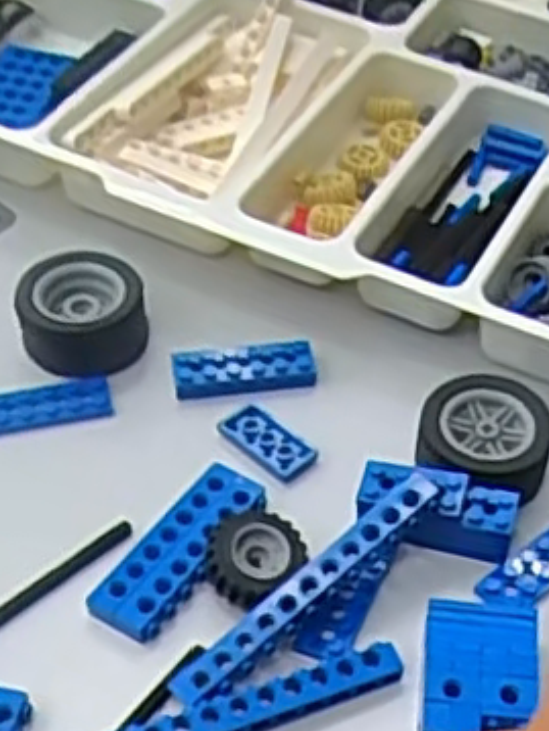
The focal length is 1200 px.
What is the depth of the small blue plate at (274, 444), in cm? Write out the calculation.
Endpoints: (229, 415), (306, 473)
Real size ≈ 3.2 cm
Size in pixels = √((306 - 229)² + (473 - 415)²) = 96 px
Depth = focal length · real size / size in pixels = 1200 · 3.2 / 96 = 40.0 cm
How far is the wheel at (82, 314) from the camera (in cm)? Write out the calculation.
Endpoints: (15, 314), (148, 314)
Real size ≈ 4.6 cm
Size in pixels = 148 - 15 = 133 px
Depth = focal length · real size / size in pixels = 1200 · 4.6 / 133 = 41.5 cm
